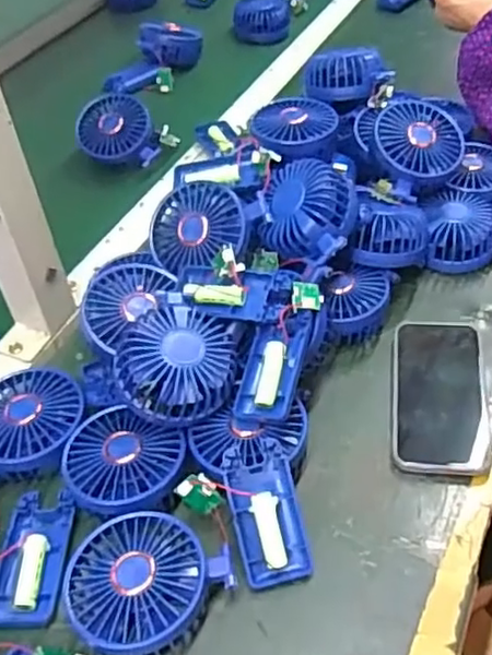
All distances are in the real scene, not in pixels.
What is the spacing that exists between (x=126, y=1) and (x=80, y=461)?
85.5 centimetres

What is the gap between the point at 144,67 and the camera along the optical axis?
3.118 feet

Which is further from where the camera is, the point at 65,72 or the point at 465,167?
the point at 65,72

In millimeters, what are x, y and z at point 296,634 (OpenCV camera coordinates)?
(33, 199, 454)

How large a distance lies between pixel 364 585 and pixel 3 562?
0.249m

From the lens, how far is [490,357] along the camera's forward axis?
575 mm

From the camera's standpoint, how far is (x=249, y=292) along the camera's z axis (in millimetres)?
550

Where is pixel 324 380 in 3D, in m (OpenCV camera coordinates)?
(0.067, 0.045, 0.591)

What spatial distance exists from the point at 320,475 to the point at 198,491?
10.1cm

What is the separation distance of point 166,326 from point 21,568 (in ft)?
0.626

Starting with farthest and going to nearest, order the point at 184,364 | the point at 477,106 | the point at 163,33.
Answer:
the point at 163,33
the point at 477,106
the point at 184,364

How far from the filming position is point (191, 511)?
510 mm

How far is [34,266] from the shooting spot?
0.592 m

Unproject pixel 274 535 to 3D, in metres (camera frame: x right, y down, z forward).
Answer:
(0.020, 0.141, 0.476)

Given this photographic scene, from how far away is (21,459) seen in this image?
1.759ft

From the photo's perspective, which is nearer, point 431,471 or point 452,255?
point 431,471

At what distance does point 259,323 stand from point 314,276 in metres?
0.062

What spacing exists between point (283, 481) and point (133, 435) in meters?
0.119

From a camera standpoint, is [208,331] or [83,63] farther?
[83,63]

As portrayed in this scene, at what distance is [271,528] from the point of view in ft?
1.563

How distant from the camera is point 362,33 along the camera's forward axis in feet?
3.278

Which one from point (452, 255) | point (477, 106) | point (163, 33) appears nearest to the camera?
point (452, 255)

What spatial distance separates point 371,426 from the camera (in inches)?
21.86
